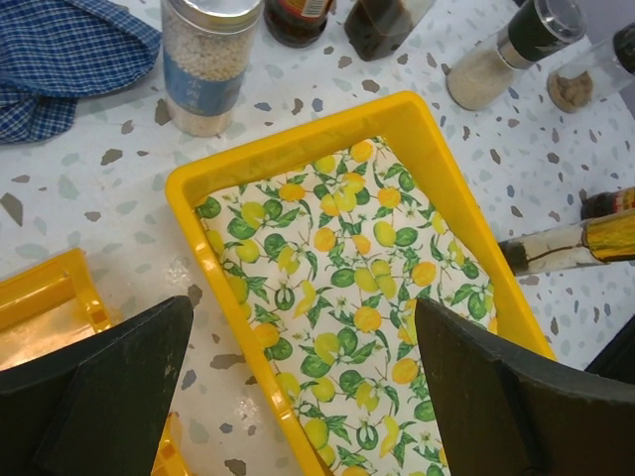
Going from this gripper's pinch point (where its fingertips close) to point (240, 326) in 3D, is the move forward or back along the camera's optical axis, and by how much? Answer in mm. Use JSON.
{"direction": "forward", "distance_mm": 118}

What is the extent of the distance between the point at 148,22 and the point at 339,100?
0.19 m

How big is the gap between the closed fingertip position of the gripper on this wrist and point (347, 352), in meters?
0.19

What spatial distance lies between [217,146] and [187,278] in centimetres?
12.2

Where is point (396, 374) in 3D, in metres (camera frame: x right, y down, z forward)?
(0.060, 0.111, 0.322)

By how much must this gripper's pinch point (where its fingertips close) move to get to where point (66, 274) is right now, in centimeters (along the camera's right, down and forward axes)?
(-15.9, -0.3, 10.1)

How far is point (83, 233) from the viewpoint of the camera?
29.9cm

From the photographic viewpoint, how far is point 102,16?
284mm

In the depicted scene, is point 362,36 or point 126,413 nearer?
point 126,413

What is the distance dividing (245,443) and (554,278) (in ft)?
1.28

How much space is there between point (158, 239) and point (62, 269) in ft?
0.25

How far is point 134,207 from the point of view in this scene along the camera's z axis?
315mm

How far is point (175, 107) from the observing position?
1.017 ft

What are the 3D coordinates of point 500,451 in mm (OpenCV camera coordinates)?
(37, 44, 79)

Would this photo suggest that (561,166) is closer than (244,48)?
No

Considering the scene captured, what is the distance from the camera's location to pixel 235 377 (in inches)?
12.47

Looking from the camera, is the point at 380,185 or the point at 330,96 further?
the point at 330,96

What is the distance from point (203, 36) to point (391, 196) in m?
0.21

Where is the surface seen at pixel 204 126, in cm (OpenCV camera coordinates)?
(-10.1, -9.7, 32.7)

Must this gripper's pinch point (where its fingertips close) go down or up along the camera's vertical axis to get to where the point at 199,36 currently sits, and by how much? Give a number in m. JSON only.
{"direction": "up", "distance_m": 0.145}

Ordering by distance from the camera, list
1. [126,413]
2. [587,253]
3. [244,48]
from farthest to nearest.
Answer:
[587,253], [244,48], [126,413]

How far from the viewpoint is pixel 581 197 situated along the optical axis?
19.87 inches

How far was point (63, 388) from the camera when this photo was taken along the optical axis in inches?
2.91

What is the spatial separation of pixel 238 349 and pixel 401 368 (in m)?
0.14

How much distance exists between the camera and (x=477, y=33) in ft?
1.63

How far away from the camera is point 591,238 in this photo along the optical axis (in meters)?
0.32

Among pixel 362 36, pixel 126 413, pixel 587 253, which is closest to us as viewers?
pixel 126 413
